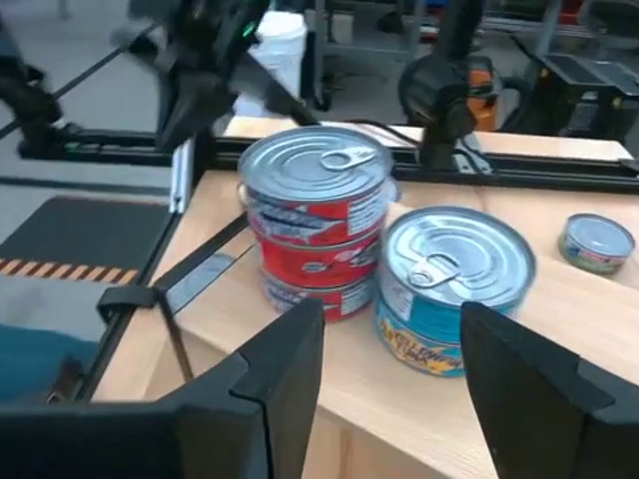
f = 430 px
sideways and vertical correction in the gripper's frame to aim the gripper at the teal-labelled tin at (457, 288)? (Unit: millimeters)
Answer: right by 41 mm, down by 44 mm
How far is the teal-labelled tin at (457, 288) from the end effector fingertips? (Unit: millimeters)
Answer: 120 mm
